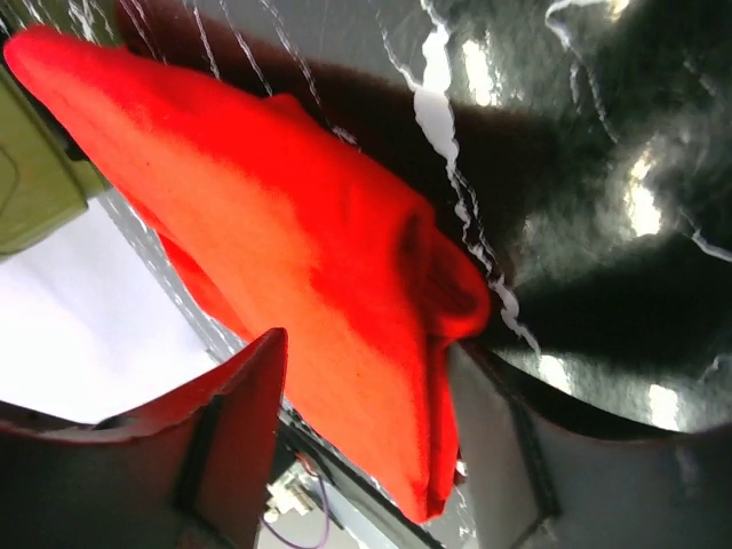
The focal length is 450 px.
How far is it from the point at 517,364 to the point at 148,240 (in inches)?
20.34

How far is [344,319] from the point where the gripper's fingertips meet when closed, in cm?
1.2

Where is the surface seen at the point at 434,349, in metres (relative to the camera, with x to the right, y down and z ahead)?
(0.020, 0.022, 0.141)

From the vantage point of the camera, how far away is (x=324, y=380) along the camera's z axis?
0.717 ft

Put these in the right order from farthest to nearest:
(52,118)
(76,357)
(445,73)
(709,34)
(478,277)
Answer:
(76,357), (52,118), (478,277), (445,73), (709,34)

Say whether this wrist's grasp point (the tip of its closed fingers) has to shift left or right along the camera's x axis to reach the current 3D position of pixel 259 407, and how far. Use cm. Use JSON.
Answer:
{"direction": "left", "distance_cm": 2.6}

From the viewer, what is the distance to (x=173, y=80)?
0.493ft

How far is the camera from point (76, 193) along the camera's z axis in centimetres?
51.2

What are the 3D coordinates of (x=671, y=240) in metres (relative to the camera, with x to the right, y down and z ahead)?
(0.053, -0.007, 0.078)

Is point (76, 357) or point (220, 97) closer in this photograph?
point (220, 97)

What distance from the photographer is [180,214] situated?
0.655ft

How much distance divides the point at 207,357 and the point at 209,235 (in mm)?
770

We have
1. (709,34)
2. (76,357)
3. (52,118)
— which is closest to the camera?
(709,34)

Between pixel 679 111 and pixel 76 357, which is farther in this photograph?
pixel 76 357

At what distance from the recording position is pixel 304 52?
11.8 centimetres

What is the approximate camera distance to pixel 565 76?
0.074 metres

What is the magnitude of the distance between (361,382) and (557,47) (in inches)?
5.64

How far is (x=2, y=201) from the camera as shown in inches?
18.14

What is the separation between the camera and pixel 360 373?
0.181 meters

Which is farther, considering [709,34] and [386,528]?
[386,528]

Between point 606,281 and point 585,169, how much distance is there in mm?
26

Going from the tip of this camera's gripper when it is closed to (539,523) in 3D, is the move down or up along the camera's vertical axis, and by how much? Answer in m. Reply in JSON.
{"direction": "down", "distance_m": 0.018}

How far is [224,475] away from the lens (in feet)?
0.278

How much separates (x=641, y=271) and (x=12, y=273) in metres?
0.839

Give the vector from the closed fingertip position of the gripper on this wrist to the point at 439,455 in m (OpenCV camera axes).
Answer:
(0.031, 0.056, 0.042)

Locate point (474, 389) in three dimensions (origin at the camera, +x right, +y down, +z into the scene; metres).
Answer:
(0.025, 0.026, 0.107)

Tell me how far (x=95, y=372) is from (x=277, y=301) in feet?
2.460
